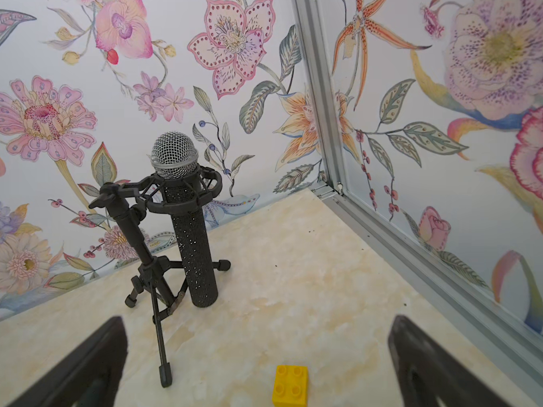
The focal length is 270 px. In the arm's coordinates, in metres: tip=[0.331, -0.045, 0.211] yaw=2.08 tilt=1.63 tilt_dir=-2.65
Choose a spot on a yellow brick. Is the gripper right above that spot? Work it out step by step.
Yellow brick: at (290, 387)
Going straight down, the gripper lands: below the picture
Error right in the picture ≈ -0.027 m
Error up in the picture ≈ 0.097 m
Picture right, in the arm's axes = (cos(yaw), sin(yaw)) = (cos(2.08), sin(2.08)) = (-0.487, 0.873)
Picture up, in the arm's axes = (-sin(yaw), cos(yaw)) = (-0.873, -0.487)
Move = error right × picture right + error up × picture up = -0.027 × (-0.487, 0.873) + 0.097 × (-0.873, -0.487) = (-0.072, -0.071) m
Goal = tip + move = (0.331, -0.045) + (-0.072, -0.071) = (0.259, -0.116) m
Length of the move = √((-0.072)² + (-0.071)²) = 0.101 m
Lined up (within 0.02 m)? 0.101 ≥ 0.02, so no
